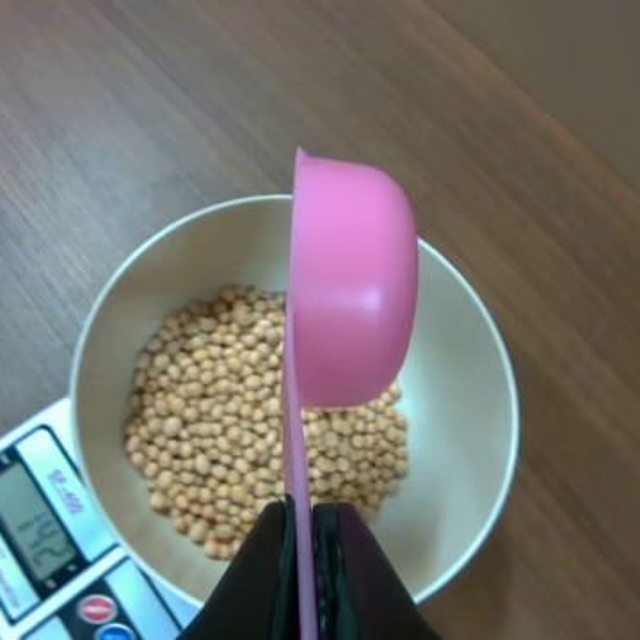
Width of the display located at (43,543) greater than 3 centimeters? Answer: No
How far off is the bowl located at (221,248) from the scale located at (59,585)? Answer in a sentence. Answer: The actual distance between the scale located at (59,585) and the bowl located at (221,248) is close to 16.2 centimeters.
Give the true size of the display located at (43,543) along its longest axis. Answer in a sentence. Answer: A ruler laid along the display located at (43,543) would read about 5.0 centimeters.
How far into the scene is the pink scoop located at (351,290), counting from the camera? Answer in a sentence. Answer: The distance from the camera to the pink scoop located at (351,290) is 11.5 centimeters.
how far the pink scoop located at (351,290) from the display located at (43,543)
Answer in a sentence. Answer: The direct distance between the pink scoop located at (351,290) and the display located at (43,543) works out to 21.3 centimeters.
